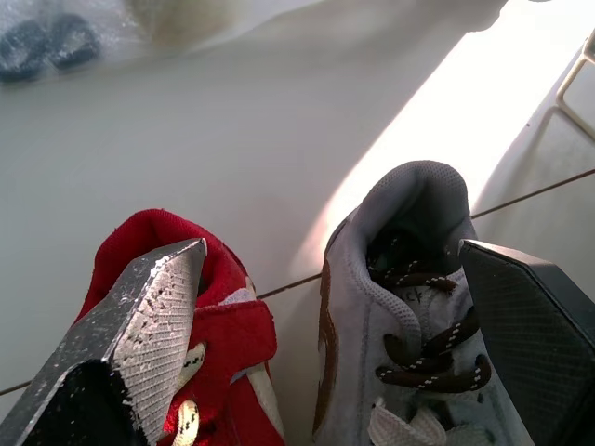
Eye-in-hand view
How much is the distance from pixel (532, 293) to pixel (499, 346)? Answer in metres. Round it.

roughly 0.02 m

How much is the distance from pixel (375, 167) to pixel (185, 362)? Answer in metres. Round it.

roughly 0.15 m

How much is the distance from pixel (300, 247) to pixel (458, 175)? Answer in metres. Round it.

roughly 0.08 m

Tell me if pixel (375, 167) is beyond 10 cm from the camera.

Yes

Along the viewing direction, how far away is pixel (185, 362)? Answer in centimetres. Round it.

I'd say 10 cm.

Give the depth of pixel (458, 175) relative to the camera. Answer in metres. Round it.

I'd say 0.13 m.

